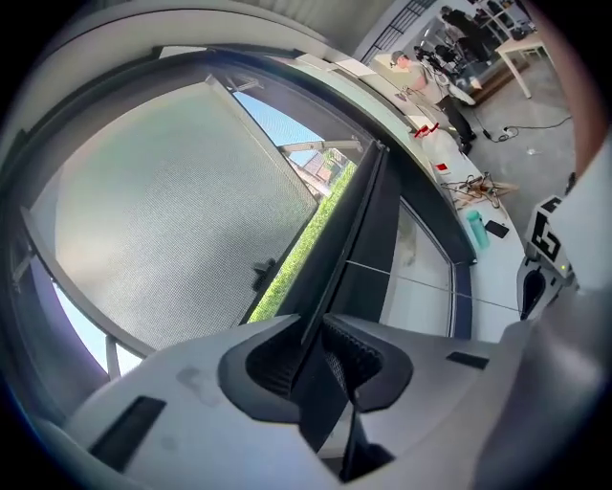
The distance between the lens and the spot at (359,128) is 0.333 meters.
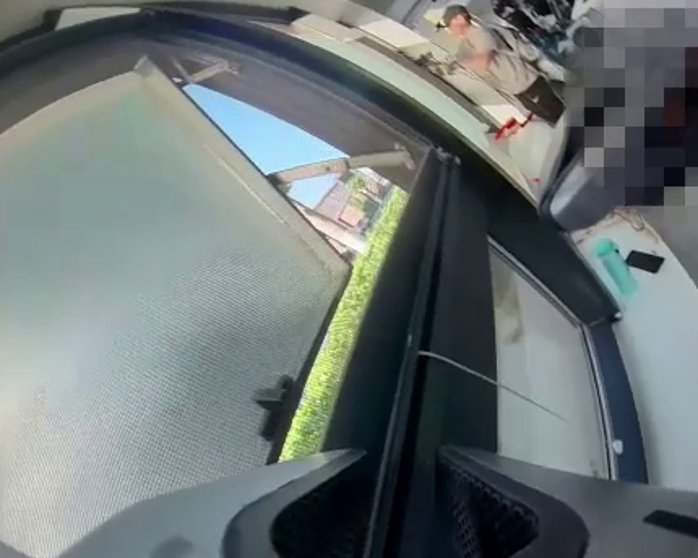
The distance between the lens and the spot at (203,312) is 0.411 meters.
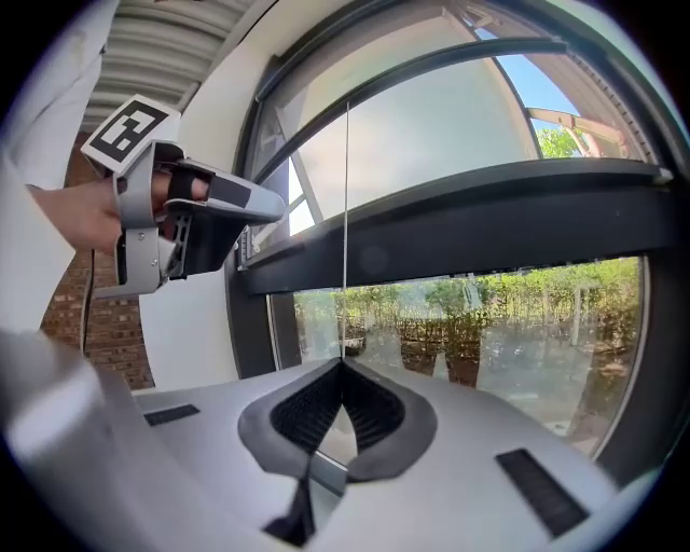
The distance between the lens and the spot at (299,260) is 0.273 meters.
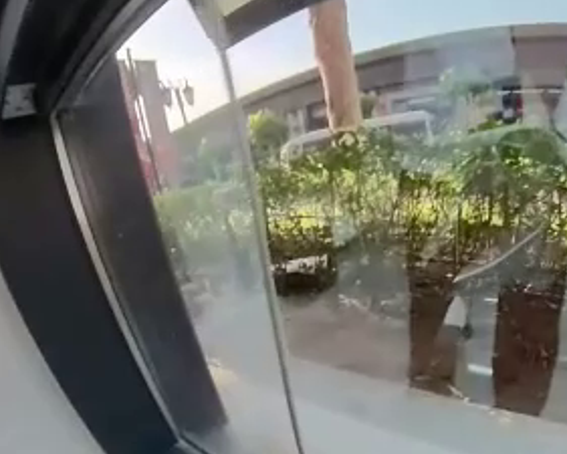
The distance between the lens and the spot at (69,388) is 0.348 meters.
